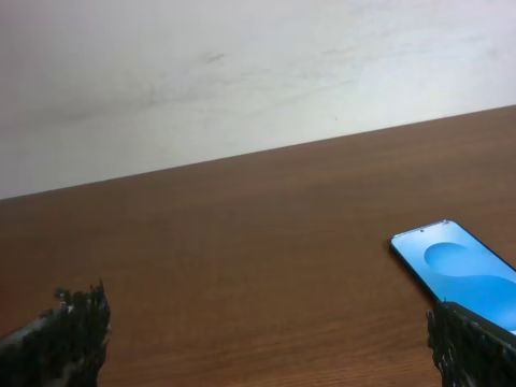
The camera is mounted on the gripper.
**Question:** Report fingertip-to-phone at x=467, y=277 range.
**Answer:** roughly 26.4 cm

